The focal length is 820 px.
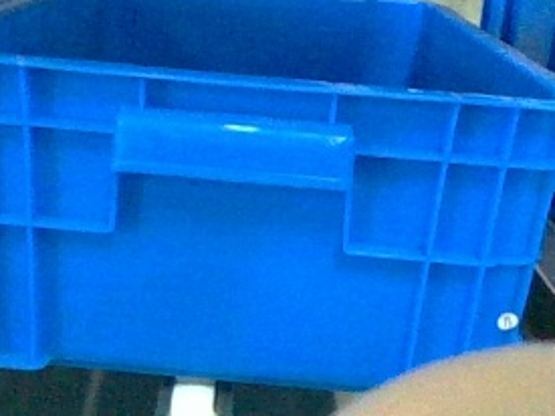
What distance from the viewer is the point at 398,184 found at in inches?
14.86

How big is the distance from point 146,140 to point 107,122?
0.073 ft

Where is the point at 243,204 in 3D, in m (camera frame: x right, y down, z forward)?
(-0.016, -0.001, 0.381)

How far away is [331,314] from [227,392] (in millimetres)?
77

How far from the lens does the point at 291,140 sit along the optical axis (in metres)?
0.35

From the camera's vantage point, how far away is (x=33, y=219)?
384mm

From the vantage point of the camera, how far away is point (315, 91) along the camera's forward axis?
0.35 m

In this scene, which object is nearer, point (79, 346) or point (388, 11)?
point (79, 346)

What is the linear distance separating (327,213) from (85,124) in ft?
0.39

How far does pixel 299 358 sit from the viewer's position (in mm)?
415

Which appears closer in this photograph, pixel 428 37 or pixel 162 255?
pixel 162 255

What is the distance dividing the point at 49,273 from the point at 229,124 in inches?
4.86

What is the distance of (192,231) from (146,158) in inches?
1.81

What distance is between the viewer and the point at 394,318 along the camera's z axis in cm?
40.4

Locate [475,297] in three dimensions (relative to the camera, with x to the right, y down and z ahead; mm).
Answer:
(96, 44, 397)

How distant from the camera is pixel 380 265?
39.4 centimetres

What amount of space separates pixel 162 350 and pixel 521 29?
728mm

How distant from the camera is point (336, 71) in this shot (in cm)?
78.9

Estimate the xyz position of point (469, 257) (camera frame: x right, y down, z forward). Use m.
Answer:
(0.091, 0.024, 0.391)

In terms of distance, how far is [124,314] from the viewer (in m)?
0.41

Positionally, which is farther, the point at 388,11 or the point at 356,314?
the point at 388,11
